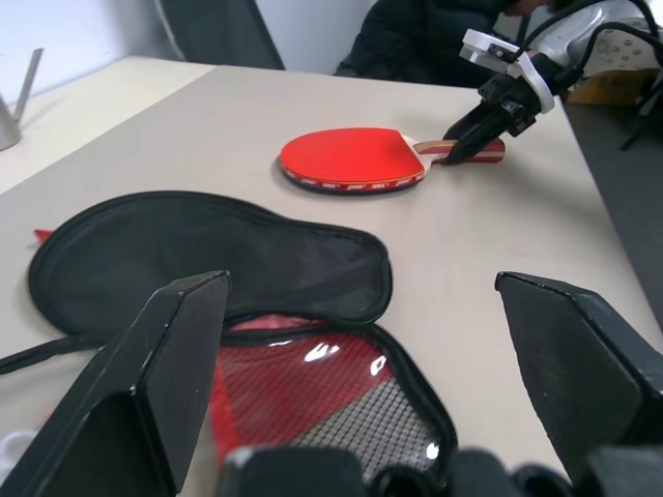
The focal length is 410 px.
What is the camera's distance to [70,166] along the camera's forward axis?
18.47 inches

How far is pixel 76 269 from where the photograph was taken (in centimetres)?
30.4

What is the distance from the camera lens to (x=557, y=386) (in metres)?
0.077

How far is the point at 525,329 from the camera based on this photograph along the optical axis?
0.091 metres

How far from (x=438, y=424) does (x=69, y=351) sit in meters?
0.217

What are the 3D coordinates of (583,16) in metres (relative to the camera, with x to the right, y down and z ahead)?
(0.235, -0.220, 0.375)

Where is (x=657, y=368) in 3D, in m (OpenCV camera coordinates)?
(0.049, 0.017, 0.060)

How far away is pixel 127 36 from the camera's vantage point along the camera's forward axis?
82.6cm

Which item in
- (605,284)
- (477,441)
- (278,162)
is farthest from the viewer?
(278,162)

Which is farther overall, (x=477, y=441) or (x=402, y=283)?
(x=402, y=283)

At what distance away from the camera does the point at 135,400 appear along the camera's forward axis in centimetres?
5.8

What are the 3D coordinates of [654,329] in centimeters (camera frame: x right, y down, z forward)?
(22.2, 5.4, 27.7)

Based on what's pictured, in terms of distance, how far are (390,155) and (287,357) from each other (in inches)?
10.87

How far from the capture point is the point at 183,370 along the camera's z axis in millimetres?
72

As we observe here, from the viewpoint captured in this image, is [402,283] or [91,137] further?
[91,137]

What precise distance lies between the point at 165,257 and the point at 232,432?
168 millimetres

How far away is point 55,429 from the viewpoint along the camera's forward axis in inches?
2.17

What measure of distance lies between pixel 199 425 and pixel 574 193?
0.443 metres

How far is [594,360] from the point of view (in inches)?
2.65

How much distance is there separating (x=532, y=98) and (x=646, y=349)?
409mm

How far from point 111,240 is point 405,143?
0.319 m

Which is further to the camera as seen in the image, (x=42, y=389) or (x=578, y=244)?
(x=578, y=244)

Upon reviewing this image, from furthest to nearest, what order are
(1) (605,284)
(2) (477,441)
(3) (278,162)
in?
1. (3) (278,162)
2. (1) (605,284)
3. (2) (477,441)
